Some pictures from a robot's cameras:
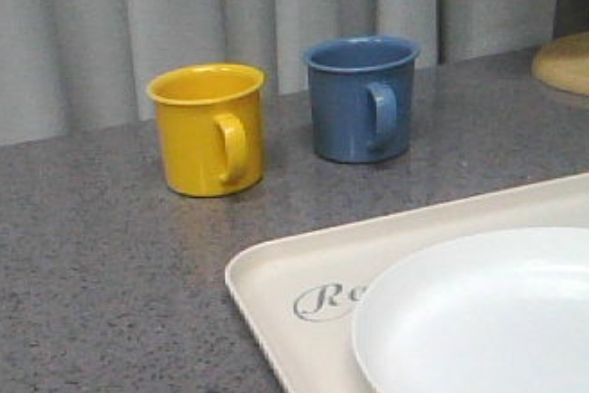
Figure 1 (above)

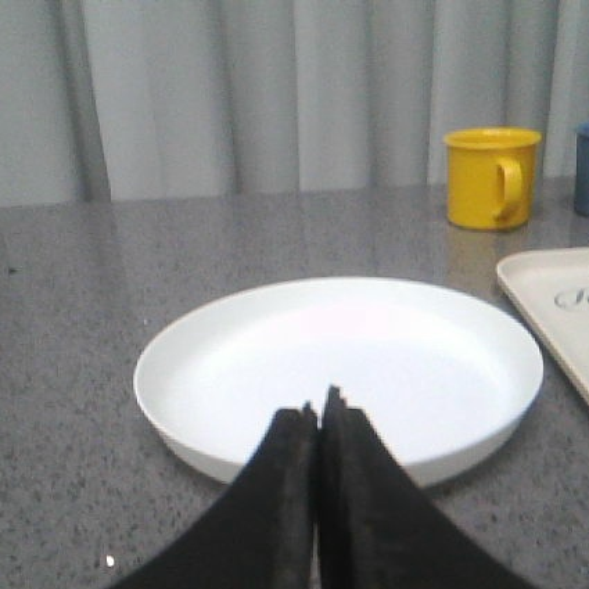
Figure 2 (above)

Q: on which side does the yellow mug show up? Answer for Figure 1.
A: left
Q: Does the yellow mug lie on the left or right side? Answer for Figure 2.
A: right
